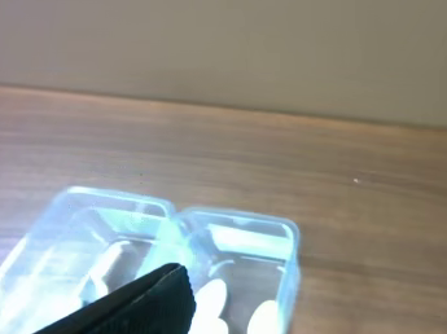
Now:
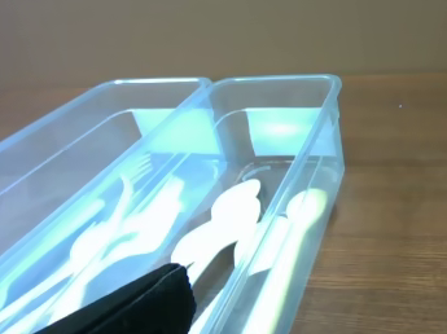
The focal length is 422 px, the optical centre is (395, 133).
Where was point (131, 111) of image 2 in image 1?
[94, 209]
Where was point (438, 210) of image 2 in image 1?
out of view
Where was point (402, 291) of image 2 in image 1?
out of view
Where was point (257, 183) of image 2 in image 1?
[223, 286]
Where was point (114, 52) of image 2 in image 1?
[52, 63]
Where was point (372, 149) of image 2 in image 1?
[325, 244]
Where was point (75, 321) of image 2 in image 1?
on the gripper
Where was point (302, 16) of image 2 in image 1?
[261, 66]
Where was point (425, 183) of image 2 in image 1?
[368, 298]
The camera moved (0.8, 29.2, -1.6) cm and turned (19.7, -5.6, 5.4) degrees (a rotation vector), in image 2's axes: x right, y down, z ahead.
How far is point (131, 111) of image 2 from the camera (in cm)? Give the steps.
Match in image 1: (94, 209)
Lens distortion: small
With the camera's turn undone = (94, 209) rotated by (-19.7, 5.6, -5.4) degrees = (132, 395)
Shift in y = 395 - 111 = 284 px
Pixels from centre = 395 - 133 = 262 px
Depth = (focal length * move down - pixels from centre * move ahead) / shift = (422 * 29.2 - 262 * (-1.6)) / 284 = (12322.4 - (-419.2)) / 284 = 12741.6 / 284 = 44.9 cm
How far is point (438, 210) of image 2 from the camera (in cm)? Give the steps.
Match in image 1: out of view, so can't triangulate
Estimated depth ≈ 37.0 cm
